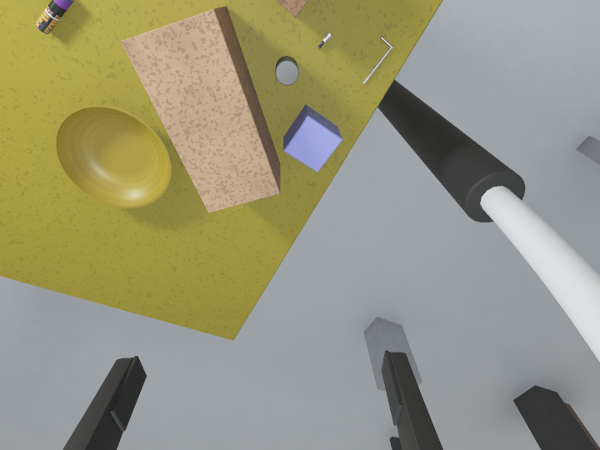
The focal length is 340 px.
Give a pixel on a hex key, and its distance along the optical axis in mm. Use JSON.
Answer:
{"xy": [381, 60], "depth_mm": 423}

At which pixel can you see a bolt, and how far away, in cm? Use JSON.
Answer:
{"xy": [325, 39], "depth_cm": 40.5}

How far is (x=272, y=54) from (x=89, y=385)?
8.392 ft

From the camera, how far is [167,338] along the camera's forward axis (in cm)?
200.0

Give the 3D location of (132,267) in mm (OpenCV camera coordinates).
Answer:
(-288, 72, 591)

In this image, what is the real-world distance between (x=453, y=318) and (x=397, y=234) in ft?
2.47

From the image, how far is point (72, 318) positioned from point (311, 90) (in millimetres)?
2023

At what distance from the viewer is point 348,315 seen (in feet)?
6.41

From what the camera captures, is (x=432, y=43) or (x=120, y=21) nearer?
(x=120, y=21)

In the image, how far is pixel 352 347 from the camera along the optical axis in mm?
2117

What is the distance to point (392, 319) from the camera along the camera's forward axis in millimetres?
1991

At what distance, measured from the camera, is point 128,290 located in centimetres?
62.0

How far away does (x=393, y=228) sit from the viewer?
163.1cm

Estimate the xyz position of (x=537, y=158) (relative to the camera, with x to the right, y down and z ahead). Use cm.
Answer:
(100.4, -28.0, 145.9)

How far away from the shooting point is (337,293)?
6.087 ft

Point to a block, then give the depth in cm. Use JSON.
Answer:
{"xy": [312, 138], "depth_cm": 42.3}

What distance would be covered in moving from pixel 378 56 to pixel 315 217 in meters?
1.17

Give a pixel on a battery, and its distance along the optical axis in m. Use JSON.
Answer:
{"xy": [52, 15], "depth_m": 0.374}

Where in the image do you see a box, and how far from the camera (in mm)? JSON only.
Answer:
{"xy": [208, 107], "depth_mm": 362}

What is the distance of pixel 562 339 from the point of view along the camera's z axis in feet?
7.10

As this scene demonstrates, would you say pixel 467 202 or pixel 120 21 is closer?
pixel 120 21

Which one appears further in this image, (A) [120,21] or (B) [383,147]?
(B) [383,147]

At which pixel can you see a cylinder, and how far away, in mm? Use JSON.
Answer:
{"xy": [287, 70], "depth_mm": 397}
